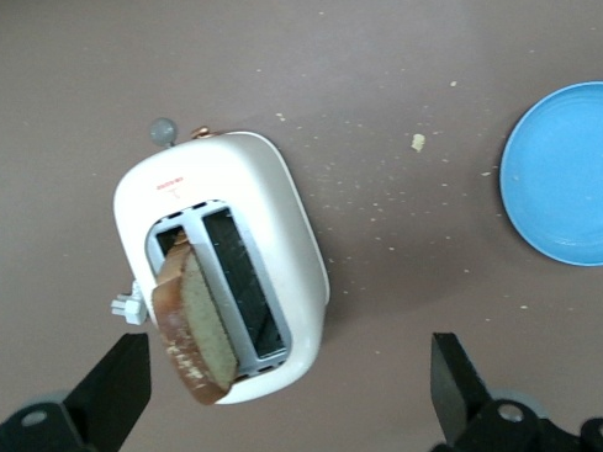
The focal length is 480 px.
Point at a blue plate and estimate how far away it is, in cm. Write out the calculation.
Pixel: (593, 175)
Edges: (594, 81), (594, 265)
Size in the image = 265 − 81 = 184 px
Actual size ≈ 20.0 cm
Distance = focal length × actual size / size in the image = 480 × 20.0 / 184 = 52.2 cm
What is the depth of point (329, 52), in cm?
52.9
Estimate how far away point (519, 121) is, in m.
0.507
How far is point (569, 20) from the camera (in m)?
0.518
